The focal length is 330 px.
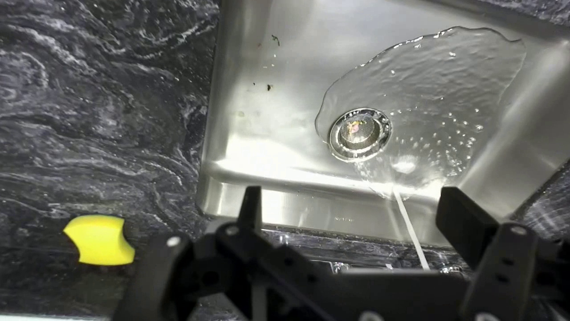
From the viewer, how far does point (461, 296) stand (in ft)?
0.283

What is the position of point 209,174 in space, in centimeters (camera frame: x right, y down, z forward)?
(-13.7, 2.4, 57.3)

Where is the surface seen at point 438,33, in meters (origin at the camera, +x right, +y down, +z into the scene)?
(0.226, -0.191, 0.488)

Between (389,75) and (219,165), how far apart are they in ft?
1.076

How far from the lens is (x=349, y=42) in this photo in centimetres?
48.9

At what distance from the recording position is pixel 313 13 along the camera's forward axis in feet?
1.504

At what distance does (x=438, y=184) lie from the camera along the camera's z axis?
2.240 ft

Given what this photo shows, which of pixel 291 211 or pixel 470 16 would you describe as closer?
pixel 470 16

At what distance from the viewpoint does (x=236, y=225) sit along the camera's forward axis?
0.388 ft

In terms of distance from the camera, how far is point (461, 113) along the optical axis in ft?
1.921

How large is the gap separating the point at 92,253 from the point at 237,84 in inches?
13.41

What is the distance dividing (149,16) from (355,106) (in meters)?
0.356

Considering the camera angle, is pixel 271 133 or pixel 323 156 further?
pixel 323 156

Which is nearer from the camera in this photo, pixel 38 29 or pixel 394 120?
pixel 38 29

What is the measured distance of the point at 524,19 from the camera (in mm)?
355

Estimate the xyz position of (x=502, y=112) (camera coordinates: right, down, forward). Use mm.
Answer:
(379, -86, 578)

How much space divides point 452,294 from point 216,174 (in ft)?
1.736

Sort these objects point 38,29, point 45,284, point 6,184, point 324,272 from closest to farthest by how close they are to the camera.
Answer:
1. point 324,272
2. point 38,29
3. point 6,184
4. point 45,284

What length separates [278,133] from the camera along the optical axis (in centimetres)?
58.4

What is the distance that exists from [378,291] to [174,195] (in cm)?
43.0

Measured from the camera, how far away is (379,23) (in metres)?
0.474

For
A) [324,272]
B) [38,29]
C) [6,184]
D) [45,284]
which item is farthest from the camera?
[45,284]

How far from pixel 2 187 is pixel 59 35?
258mm
